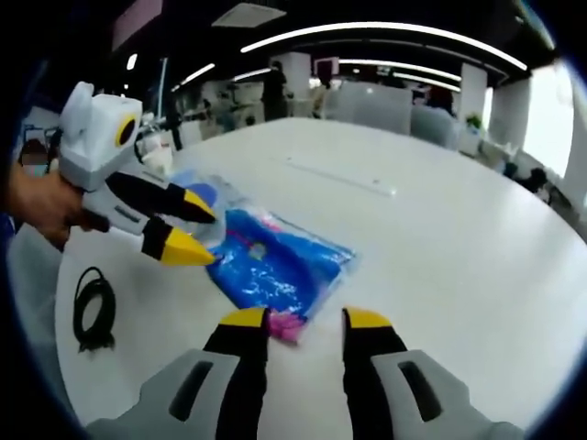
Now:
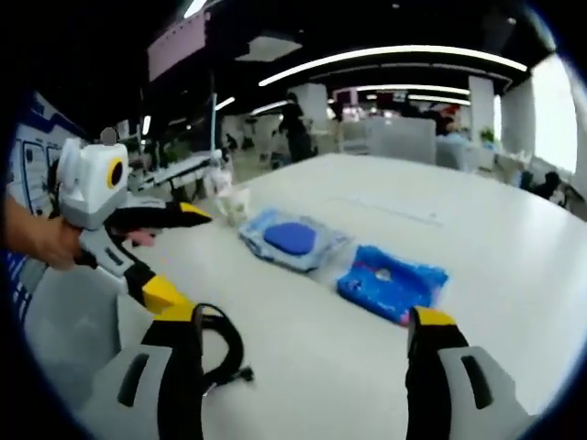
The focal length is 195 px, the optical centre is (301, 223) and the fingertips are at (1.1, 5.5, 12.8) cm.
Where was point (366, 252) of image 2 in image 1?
[234, 218]
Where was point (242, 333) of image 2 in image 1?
[117, 299]
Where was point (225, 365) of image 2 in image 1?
[96, 327]
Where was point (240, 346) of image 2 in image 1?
[113, 312]
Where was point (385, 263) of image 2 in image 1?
[260, 235]
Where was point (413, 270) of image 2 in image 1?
[292, 250]
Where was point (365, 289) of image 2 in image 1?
[229, 269]
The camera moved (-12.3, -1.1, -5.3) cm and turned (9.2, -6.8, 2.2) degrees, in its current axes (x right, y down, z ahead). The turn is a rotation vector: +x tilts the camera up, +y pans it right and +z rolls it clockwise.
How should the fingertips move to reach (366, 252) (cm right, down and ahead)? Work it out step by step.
Same point in image 1: (234, 218)
Lens distortion: small
With the camera's turn undone = (234, 218) rotated by (-9.2, 6.8, -2.2) degrees = (259, 251)
Disparity in x = 259 - 366 = -107 px
Pixels from centre = 259 - 301 = -42 px
Depth = (focal length * move right - pixels from centre * move ahead) / disparity = (195 * (-12.3) - (-42) * (-5.3)) / (-107) = (-2398.5 - 222.6) / (-107) = -2621.1 / (-107) = 24.5 cm
Right of the camera ≈ 8.5 cm
Down from the camera ≈ 3.9 cm
Offset = (right, down, depth) - fingertips = (8.5, 3.9, 24.5) - (1.1, 5.5, 12.8) = (7.4, -1.6, 11.7) cm
If I closed now, would that point be between the fingertips? no
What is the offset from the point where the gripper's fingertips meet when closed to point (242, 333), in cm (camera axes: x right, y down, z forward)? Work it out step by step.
Same point in image 1: (117, 299)
Lens distortion: too large to triangulate
Estimated depth ≈ 19.6 cm
Right of the camera ≈ -7.0 cm
Down from the camera ≈ 13.0 cm
Offset = (right, down, depth) - fingertips = (-7.0, 13.0, 19.6) - (1.1, 5.5, 12.8) = (-8.1, 7.5, 6.8) cm
If I closed now, would that point be between the fingertips? no
